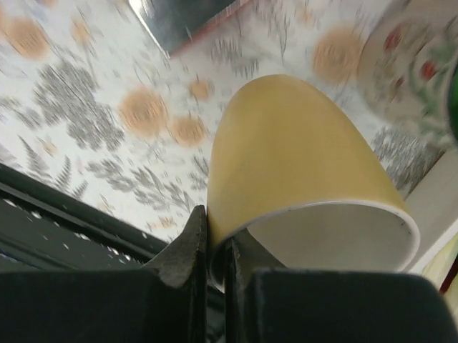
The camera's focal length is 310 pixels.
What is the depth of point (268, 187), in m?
0.106
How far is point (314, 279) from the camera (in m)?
0.033
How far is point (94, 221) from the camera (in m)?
0.312
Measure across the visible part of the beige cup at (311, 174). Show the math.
Real size ≈ 6.8 cm
Edges: (208, 183), (383, 169)
Apparent size = √((383 − 208)² + (183 − 169)²) = 176 px
